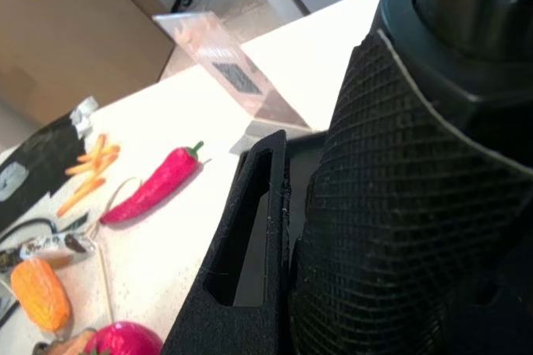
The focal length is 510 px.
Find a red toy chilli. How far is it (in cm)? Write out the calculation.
Position in the image: (178, 165)
Opposite edges: (117, 222), (203, 143)
Span in pixels = sqrt((203 - 117)^2 + (222 - 143)^2) = 117 px
Physical span: about 14.3 cm
Distance from the camera = focal length * physical span / span in pixels = 510 * 14.3 / 117 = 62.3 cm
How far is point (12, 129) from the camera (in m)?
2.21
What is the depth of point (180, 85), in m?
0.75
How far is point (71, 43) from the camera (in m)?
2.53
